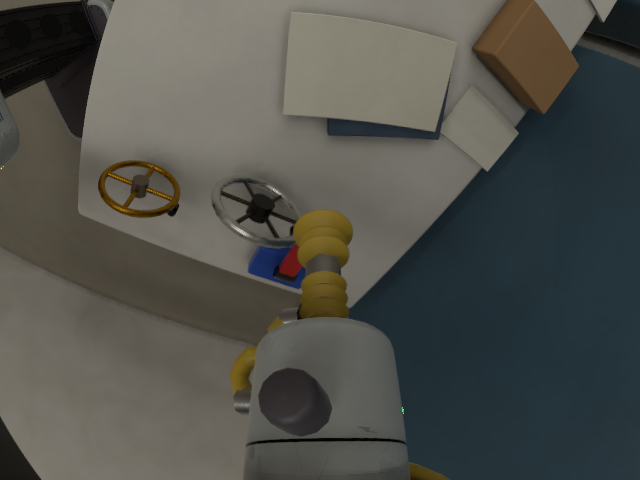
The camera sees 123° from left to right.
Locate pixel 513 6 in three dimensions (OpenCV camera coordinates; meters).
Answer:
(0.420, -0.507, 0.410)

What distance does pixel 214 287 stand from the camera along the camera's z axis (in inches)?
81.49

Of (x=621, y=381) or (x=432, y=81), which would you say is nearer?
(x=621, y=381)

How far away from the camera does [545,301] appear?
0.52 metres

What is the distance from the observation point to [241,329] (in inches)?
96.37

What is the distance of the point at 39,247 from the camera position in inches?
65.80

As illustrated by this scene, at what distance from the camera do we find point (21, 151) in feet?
3.83

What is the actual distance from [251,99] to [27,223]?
2.30m

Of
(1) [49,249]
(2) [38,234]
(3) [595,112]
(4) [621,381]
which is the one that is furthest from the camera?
(1) [49,249]

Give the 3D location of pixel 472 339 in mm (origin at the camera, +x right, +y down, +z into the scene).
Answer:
(384, 251, 658)

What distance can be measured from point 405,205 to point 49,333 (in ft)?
8.45

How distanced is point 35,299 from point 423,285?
109.23 inches

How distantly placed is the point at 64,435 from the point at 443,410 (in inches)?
89.35

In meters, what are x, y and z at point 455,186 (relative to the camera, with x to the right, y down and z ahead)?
(0.382, -0.151, 0.777)

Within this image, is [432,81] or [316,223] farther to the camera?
[432,81]

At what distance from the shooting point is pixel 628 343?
31.1cm

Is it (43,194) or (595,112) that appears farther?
(43,194)

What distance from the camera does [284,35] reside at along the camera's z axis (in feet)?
1.66

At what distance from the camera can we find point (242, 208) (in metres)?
0.78

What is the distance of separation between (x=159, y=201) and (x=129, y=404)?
6.017 feet

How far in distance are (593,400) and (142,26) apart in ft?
3.82

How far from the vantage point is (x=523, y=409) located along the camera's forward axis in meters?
0.46

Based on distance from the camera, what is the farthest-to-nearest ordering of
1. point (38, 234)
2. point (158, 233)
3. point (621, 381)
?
point (38, 234)
point (158, 233)
point (621, 381)
